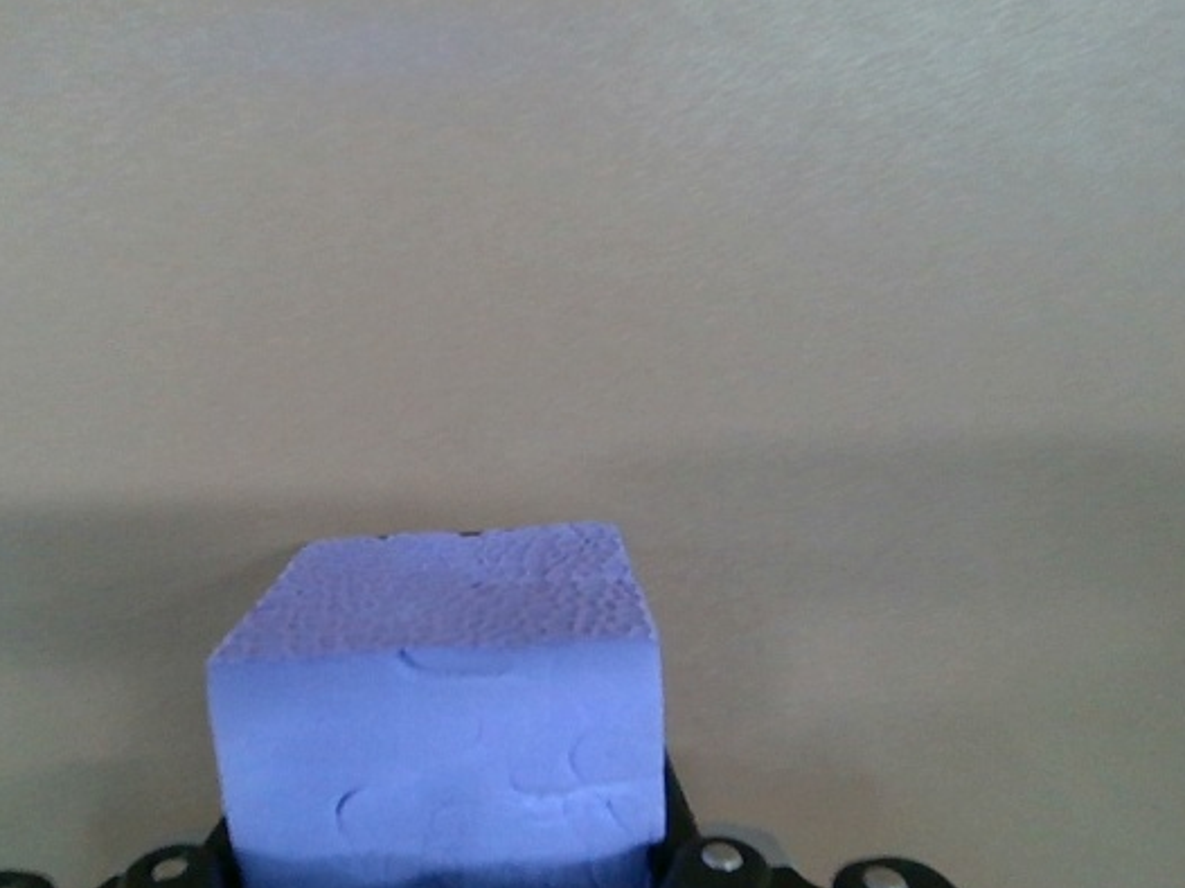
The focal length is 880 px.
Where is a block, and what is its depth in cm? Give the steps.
Pixel: (435, 706)
Opposite edges: (220, 779), (663, 750)
Apparent size = sqrt((663 - 220)**2 + (779 - 750)**2) = 444 px
Real size ~ 5.8 cm
Distance = focal length * real size / apparent size = 880 * 5.8 / 444 = 11.5 cm
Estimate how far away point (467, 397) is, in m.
0.18
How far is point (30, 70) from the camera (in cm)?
16.5
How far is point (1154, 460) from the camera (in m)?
0.18
